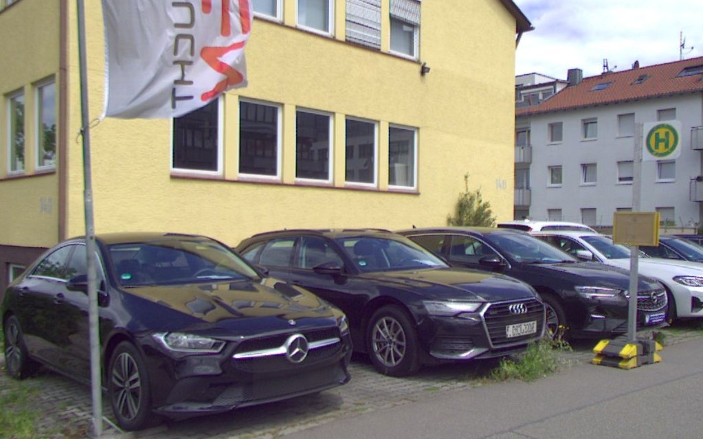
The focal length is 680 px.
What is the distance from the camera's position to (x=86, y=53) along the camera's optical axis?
15.8ft

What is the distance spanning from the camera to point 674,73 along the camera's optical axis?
4116 centimetres

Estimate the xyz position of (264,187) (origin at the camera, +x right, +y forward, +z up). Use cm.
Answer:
(-184, 1453, 65)

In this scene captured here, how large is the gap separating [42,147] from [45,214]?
4.85ft

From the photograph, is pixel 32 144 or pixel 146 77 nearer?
pixel 146 77

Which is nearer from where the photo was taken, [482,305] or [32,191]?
[482,305]

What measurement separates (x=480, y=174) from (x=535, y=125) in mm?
27075

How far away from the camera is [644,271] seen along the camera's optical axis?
28.5 feet

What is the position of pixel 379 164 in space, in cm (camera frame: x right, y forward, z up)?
(71, 1719, 132)

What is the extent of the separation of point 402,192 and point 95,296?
1331 centimetres

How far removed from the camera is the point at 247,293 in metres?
5.11

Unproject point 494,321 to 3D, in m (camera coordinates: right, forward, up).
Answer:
(1.33, 6.37, -0.92)

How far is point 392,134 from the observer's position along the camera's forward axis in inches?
748

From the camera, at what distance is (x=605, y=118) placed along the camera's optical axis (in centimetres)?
4174

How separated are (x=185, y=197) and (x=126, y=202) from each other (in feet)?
4.01

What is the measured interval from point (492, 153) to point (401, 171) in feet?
12.3

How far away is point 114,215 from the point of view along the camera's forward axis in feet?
39.9

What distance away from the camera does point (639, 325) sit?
26.5 feet

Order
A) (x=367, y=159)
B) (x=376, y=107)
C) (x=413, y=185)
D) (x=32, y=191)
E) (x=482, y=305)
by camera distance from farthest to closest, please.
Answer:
(x=367, y=159) → (x=413, y=185) → (x=376, y=107) → (x=32, y=191) → (x=482, y=305)

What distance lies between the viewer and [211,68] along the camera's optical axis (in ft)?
17.5

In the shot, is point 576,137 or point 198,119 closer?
point 198,119

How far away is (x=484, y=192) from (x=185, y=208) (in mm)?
10070

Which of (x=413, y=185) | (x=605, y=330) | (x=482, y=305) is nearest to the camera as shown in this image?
(x=482, y=305)
